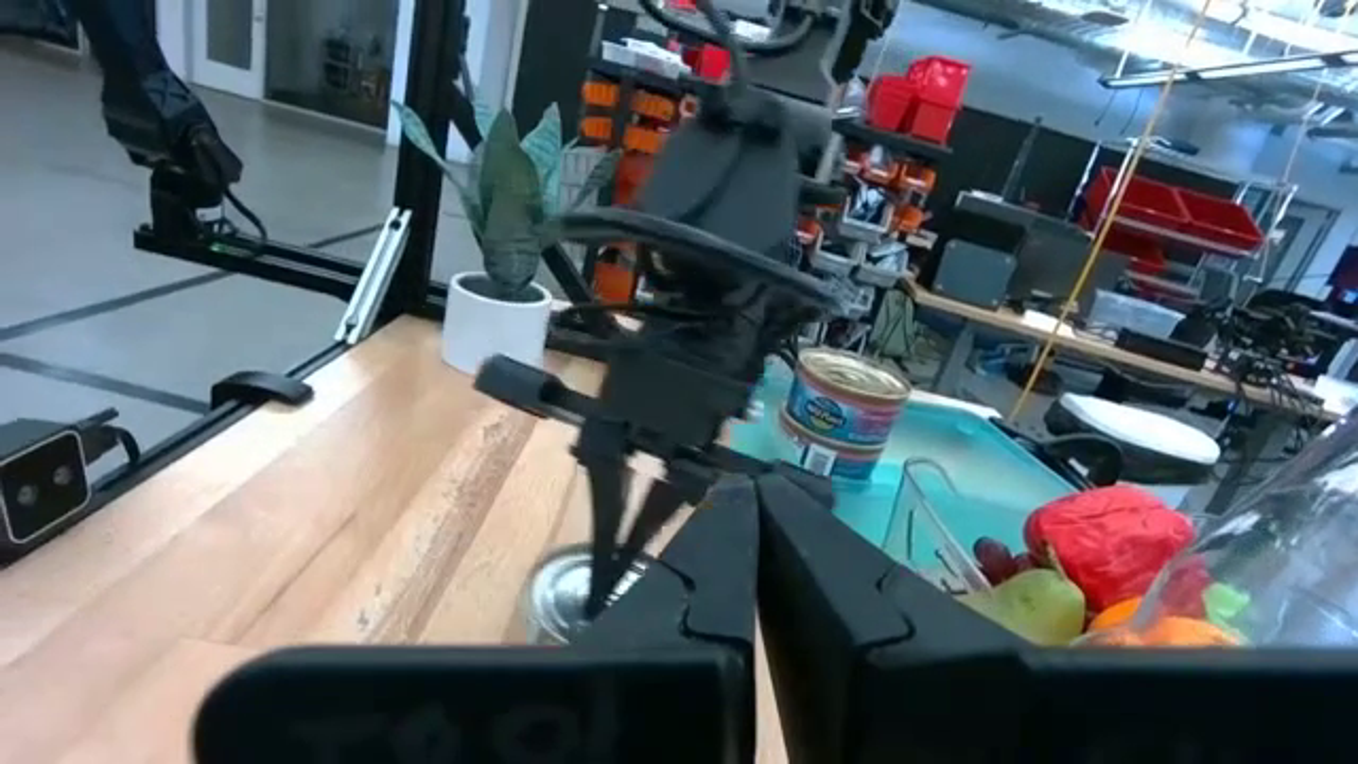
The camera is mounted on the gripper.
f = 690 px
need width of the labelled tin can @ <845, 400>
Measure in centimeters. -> Approximately 7.6 cm.
